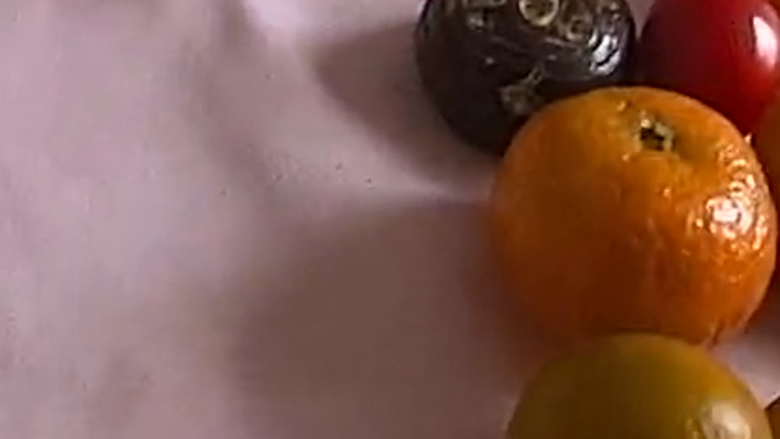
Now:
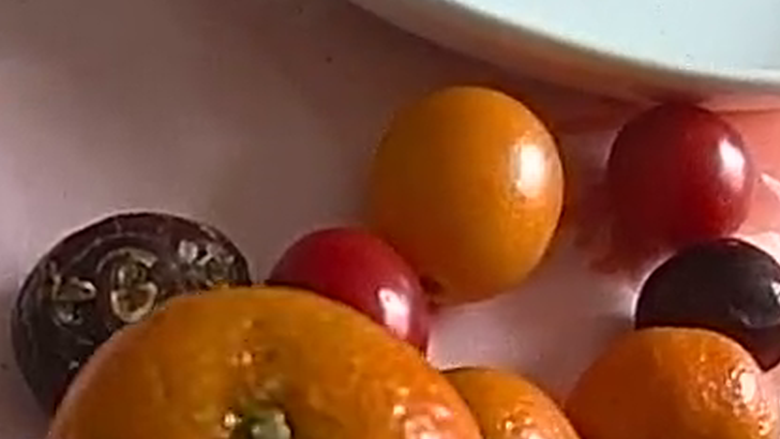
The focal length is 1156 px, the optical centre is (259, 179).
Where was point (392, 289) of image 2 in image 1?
[763, 20]
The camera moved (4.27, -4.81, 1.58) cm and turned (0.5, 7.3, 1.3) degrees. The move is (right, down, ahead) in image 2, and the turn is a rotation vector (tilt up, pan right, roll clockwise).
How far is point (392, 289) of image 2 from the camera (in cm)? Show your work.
Match in image 1: (763, 20)
Lens distortion: too large to triangulate
Estimated depth ~ 18.7 cm
